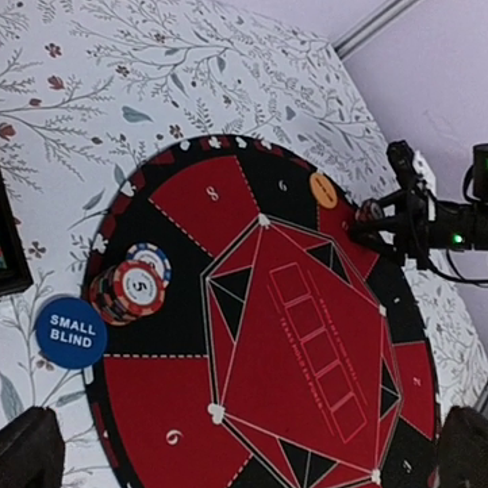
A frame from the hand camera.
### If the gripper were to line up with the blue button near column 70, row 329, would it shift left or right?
Left.

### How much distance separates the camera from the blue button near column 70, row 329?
11 inches.

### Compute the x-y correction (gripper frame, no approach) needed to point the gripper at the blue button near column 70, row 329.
Left: 5 inches and down: 4 inches.

